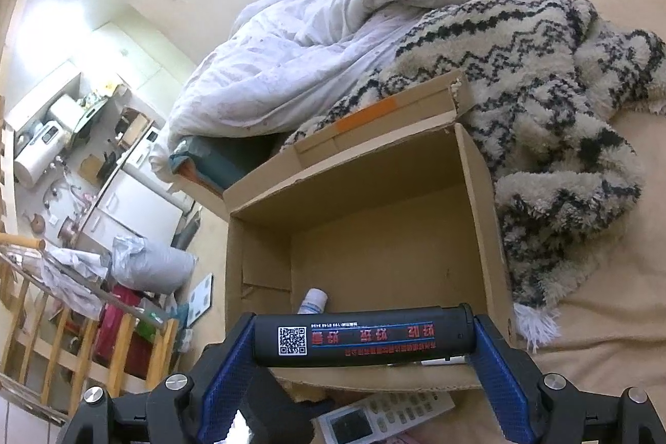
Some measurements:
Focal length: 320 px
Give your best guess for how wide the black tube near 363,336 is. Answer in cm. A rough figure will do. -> 2cm
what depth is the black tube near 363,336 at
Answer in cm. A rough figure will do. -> 10cm
